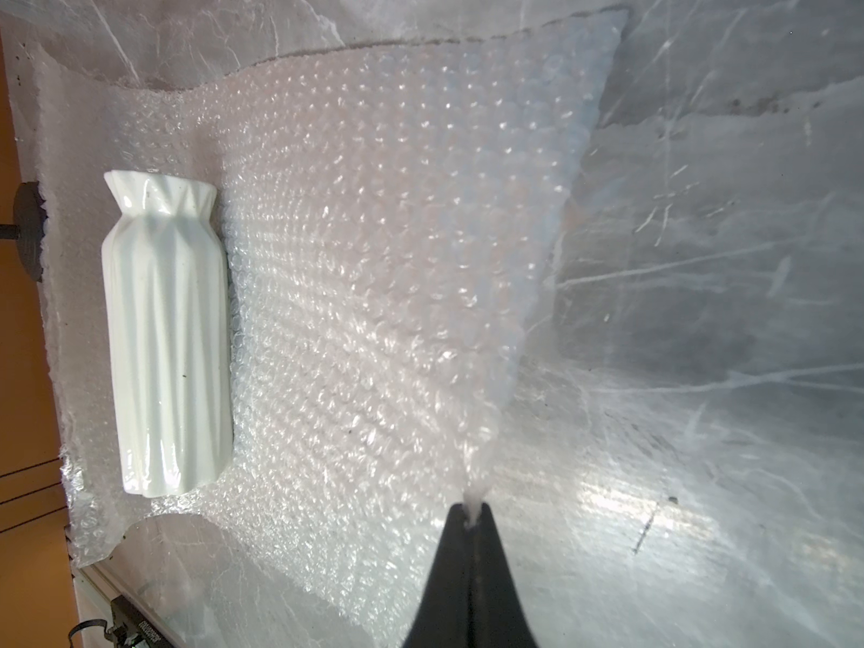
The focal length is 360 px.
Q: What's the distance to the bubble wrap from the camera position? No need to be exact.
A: 0.16 meters
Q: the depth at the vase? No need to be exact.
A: 0.21 meters
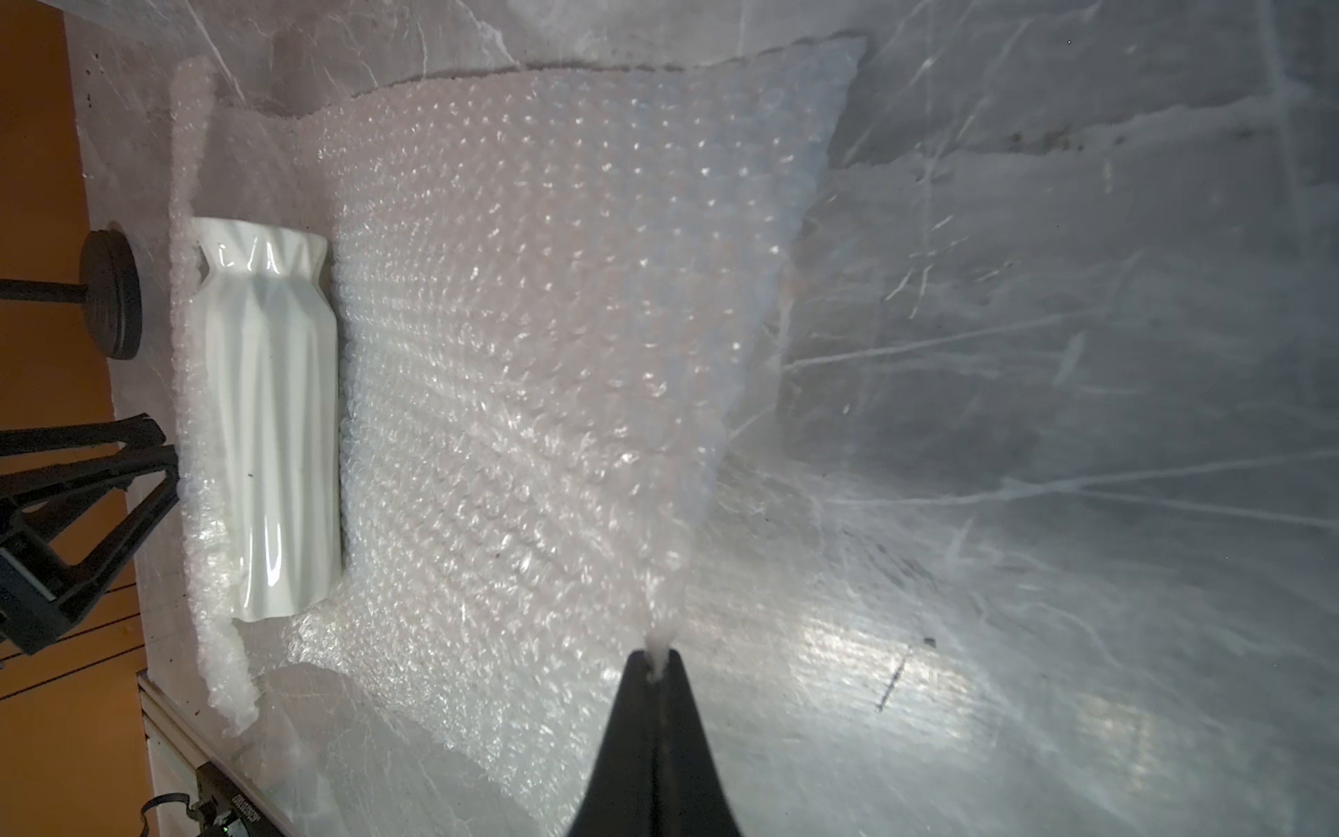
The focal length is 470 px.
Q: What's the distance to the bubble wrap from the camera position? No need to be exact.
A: 0.16 meters
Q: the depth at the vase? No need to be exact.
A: 0.21 meters
